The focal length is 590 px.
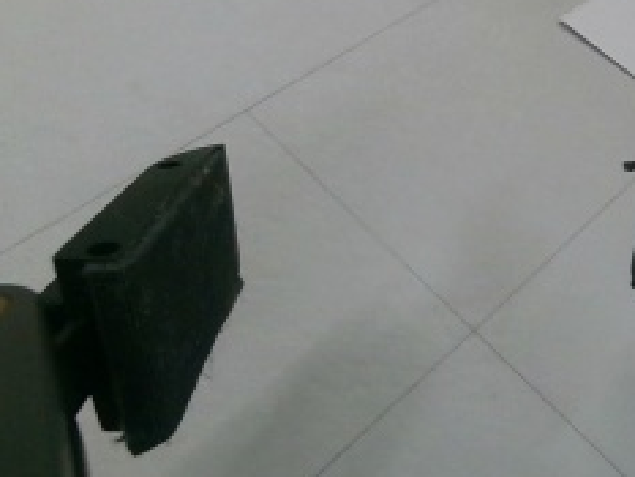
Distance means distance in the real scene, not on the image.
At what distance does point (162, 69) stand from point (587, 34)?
138mm

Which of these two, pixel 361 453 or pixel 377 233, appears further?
pixel 377 233

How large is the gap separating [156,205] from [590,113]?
0.14 metres

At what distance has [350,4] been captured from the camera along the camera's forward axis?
0.20 m

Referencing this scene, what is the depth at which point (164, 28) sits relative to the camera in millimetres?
198

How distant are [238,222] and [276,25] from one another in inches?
2.99

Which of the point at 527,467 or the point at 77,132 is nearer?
the point at 527,467

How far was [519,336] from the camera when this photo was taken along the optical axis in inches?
5.42

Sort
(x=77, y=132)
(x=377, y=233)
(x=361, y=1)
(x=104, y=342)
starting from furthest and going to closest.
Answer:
(x=361, y=1) > (x=77, y=132) > (x=377, y=233) > (x=104, y=342)

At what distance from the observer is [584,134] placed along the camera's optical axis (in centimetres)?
16.8

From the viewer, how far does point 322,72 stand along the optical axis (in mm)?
185

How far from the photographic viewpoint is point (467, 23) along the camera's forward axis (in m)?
0.20

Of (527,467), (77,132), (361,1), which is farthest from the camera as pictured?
(361,1)

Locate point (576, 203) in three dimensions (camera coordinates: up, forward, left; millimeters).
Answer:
(10, 156, -72)

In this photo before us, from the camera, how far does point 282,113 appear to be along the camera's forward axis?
0.18 meters

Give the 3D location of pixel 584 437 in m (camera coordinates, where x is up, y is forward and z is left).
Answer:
(-0.044, 0.124, -0.059)

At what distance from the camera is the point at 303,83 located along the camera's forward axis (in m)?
0.18

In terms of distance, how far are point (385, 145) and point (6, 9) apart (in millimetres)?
132

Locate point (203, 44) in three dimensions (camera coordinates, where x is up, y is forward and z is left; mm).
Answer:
(61, 193, 35)

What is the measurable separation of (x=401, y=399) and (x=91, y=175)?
10.2 centimetres

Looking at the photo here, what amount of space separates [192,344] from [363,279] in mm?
66

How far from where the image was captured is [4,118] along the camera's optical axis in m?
0.18

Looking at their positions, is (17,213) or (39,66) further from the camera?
(39,66)
